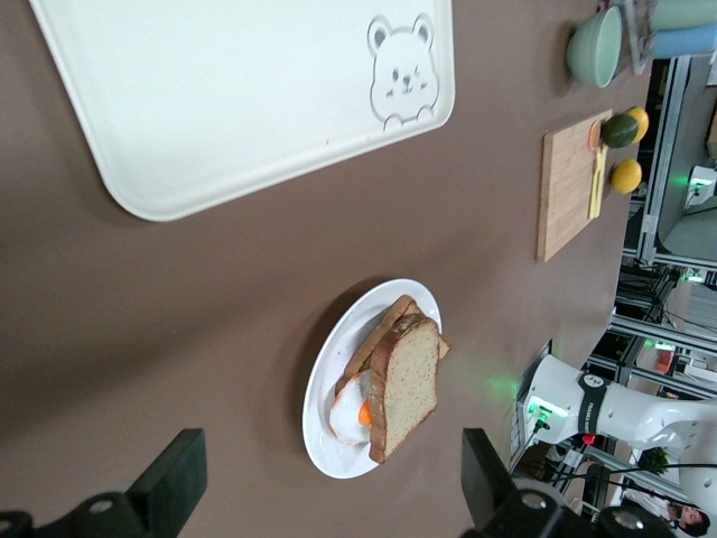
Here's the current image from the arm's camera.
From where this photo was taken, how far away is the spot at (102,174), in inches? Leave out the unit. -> 10.0
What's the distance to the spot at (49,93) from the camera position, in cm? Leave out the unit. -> 23.3
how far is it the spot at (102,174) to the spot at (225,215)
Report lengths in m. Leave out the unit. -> 0.089
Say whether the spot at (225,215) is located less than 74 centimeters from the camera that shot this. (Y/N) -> Y
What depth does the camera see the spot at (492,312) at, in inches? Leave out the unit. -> 28.6
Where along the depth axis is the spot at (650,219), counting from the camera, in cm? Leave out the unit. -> 181.2
